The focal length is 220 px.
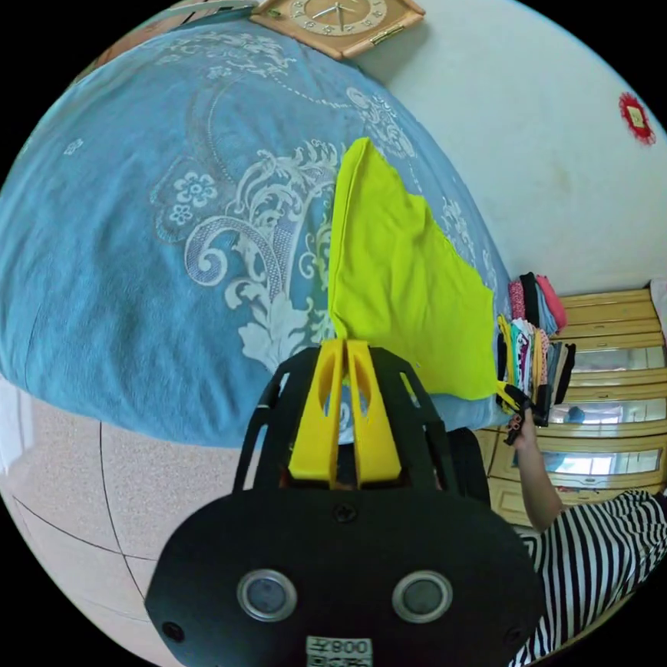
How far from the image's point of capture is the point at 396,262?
29.3cm

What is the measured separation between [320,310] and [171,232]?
15.7 cm

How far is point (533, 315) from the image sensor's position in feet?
3.234

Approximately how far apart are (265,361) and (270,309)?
0.046 m

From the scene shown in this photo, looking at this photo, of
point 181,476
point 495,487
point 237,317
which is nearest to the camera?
point 237,317

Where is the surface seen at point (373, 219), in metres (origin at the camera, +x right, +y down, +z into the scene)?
(0.053, -0.160, 0.274)

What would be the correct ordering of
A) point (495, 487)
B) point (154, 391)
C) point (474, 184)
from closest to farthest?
1. point (154, 391)
2. point (474, 184)
3. point (495, 487)

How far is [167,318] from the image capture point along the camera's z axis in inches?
5.32

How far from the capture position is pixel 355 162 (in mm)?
260

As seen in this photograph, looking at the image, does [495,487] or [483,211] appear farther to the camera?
[495,487]

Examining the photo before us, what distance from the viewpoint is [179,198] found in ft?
0.459

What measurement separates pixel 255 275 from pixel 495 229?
53.79 inches

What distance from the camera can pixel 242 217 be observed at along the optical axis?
7.01 inches

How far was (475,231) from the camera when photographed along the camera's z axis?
735mm

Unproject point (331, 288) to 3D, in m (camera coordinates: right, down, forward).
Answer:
(-0.003, -0.047, 0.225)

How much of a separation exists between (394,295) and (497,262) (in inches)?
46.60

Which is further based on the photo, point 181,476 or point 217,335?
point 181,476

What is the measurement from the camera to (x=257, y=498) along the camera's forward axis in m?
0.046

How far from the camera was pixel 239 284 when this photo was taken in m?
0.173

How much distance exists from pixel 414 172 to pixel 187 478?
117.1 cm

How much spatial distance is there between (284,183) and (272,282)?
0.407 feet

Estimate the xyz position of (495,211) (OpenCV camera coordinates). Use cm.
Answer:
(83.6, -66.4, 83.3)

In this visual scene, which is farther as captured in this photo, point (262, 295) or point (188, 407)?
point (262, 295)
